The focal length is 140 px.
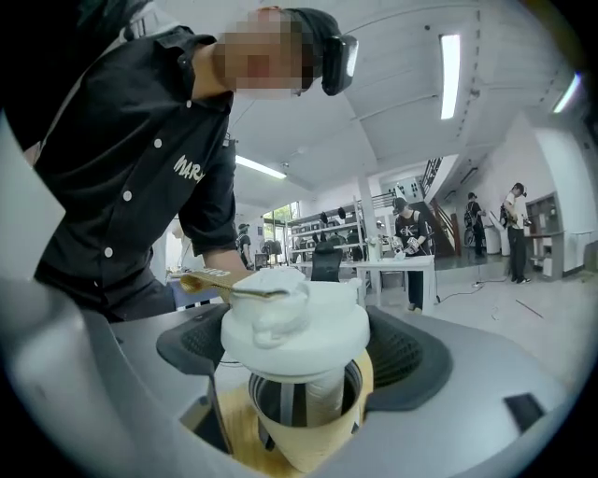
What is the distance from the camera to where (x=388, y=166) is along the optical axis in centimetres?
271.3

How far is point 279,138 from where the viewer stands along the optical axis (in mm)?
2160

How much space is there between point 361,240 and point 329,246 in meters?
0.930

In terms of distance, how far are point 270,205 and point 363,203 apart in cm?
333.1

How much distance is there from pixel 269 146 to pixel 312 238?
89.17 inches

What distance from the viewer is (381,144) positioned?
7.484 feet

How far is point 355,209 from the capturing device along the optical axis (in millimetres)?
2708

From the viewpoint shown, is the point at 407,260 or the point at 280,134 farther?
the point at 280,134

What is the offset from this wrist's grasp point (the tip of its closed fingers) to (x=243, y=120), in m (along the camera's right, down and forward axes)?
(-0.805, -1.787, 1.564)

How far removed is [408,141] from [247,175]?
3663mm

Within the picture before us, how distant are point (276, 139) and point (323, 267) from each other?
231.4cm

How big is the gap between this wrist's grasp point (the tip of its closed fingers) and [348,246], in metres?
2.922

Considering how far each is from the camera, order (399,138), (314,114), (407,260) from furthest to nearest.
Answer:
(399,138) → (314,114) → (407,260)

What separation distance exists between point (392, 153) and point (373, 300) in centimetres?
313.5

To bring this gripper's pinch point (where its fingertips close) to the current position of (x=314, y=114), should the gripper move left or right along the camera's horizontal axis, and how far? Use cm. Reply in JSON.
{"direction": "right", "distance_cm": 24.8}

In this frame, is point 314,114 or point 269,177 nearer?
point 314,114

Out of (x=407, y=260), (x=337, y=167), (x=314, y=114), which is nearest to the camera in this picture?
(x=407, y=260)

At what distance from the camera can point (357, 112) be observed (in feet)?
5.278

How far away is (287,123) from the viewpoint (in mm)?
1842

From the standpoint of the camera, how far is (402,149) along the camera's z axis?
2360 millimetres

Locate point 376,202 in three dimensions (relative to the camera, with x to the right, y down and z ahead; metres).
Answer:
(4.617, -2.092, 7.627)

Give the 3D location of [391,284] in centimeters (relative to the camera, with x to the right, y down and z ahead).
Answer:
(216.5, 108.5, 282.6)

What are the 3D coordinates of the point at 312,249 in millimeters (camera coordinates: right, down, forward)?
(360, 310, 3498)

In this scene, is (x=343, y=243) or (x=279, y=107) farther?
(x=343, y=243)

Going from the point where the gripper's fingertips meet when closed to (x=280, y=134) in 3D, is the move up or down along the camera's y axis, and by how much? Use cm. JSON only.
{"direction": "up", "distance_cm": 178.7}

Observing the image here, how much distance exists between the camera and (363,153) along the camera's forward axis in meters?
2.645

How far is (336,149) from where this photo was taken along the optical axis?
2.538m
